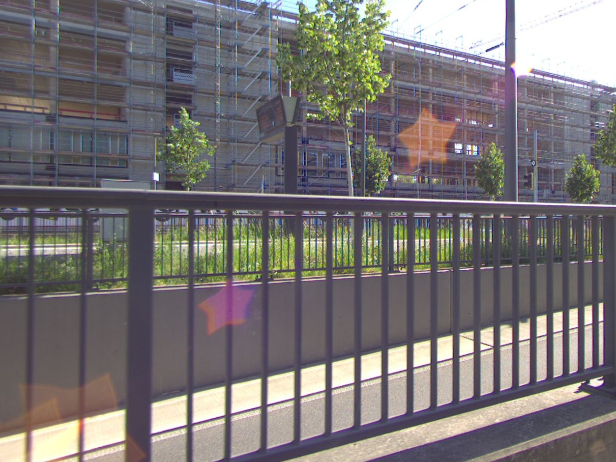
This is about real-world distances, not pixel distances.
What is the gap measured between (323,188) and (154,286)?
4266 cm

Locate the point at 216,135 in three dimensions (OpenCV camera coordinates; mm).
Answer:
(-7955, -8104, 43193)

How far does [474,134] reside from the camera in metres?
63.1

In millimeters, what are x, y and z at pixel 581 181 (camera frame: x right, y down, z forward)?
(21445, -3736, 36090)

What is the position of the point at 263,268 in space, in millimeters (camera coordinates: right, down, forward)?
(-690, 576, 7873)

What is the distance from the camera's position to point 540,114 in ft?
220

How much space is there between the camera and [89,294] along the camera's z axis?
658 cm

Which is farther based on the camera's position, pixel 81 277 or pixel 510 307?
pixel 510 307

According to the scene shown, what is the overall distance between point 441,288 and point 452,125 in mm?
51884

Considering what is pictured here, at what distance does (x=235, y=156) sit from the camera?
4575 centimetres

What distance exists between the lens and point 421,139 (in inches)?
2557

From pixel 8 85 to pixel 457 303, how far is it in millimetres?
46211

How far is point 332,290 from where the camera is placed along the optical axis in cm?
808

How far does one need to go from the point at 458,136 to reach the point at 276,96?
194 ft

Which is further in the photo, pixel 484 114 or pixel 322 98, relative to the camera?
pixel 484 114

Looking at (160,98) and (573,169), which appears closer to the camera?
(573,169)

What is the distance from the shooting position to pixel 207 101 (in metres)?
44.6

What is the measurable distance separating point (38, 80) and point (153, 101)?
8.92 metres

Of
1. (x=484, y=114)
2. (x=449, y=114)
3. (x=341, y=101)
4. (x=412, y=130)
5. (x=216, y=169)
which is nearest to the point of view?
(x=341, y=101)

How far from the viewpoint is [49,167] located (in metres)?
39.6

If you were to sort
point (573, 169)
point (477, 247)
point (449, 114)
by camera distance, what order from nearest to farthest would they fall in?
point (477, 247)
point (573, 169)
point (449, 114)

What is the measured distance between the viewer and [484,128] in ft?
194

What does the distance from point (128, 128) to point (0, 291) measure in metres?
36.1
